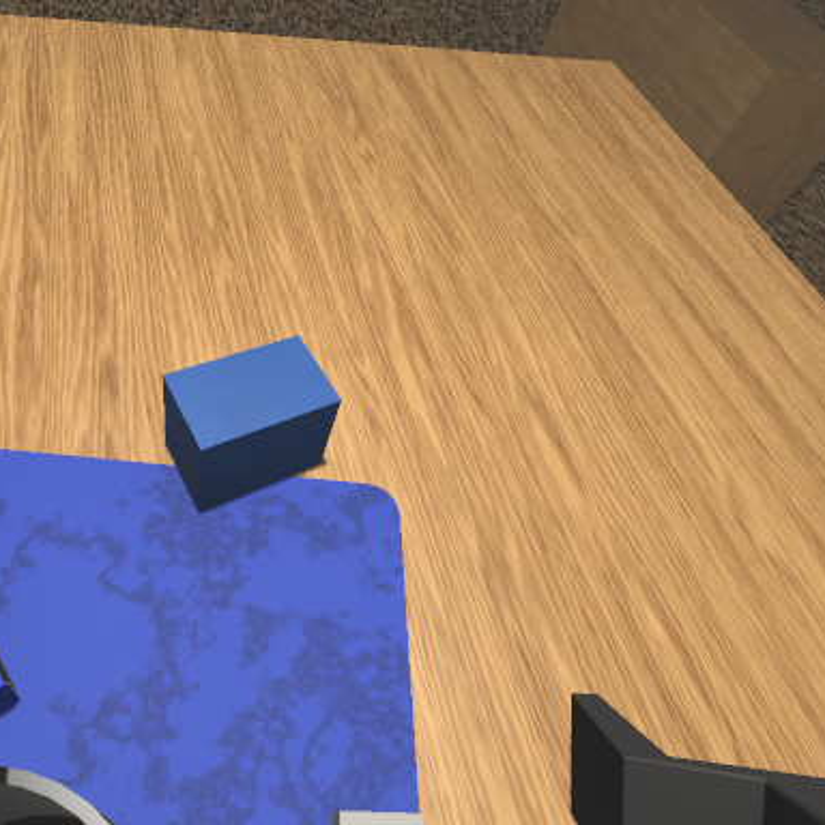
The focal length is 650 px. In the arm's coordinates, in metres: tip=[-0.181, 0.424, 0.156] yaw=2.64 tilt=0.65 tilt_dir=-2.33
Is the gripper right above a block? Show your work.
Block: pixel (248, 420)
Spot straight below the gripper: (234, 811)
Gap right in the image ≈ -0.011 m, ignoring height (the point only appears right of the landing spot because of the viewpoint)
Gap up in the image ≈ 0.125 m
Image right, in the arm's axes = (cos(yaw), sin(yaw)) = (cos(2.64), sin(2.64)) = (-0.877, 0.481)
Image up, in the arm's axes = (-sin(yaw), cos(yaw)) = (-0.481, -0.877)
Move = gap right * image right + gap up * image up = -0.011 * (-0.877, 0.481) + 0.125 * (-0.481, -0.877) = (-0.050, -0.115) m
New position = tip + move = (-0.181, 0.424) + (-0.050, -0.115) = (-0.231, 0.309) m
Distance to move = sqrt((-0.050)^2 + (-0.115)^2) = 0.125 m
Lined up (within 0.02 m)? 0.125 >= 0.02, so no
